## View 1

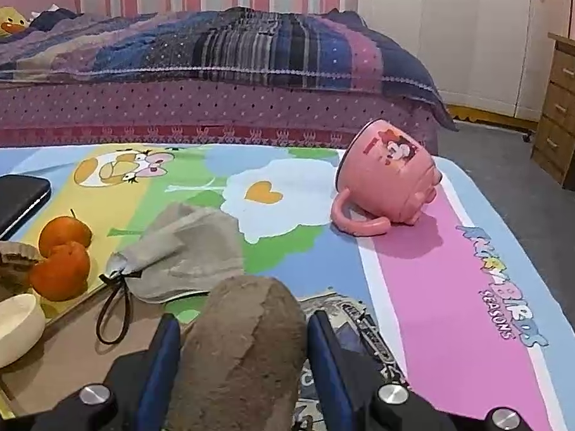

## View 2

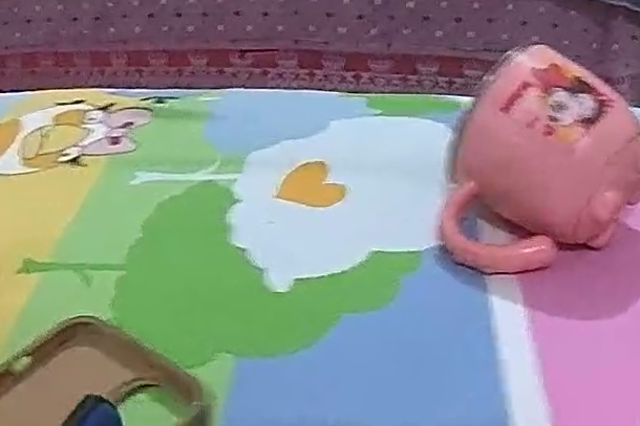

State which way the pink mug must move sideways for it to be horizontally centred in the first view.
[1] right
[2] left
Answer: 2
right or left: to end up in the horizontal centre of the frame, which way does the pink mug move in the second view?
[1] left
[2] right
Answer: 1
